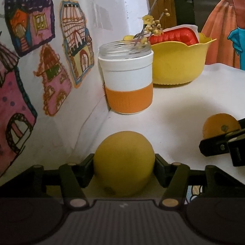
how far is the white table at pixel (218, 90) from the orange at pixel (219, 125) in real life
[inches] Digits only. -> 7.1
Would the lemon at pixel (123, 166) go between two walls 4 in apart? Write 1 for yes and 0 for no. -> 1
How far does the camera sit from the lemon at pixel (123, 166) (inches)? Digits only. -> 4.5
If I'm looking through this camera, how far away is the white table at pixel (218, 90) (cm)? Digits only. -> 28.5
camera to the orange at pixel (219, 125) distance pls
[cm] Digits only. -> 14.7
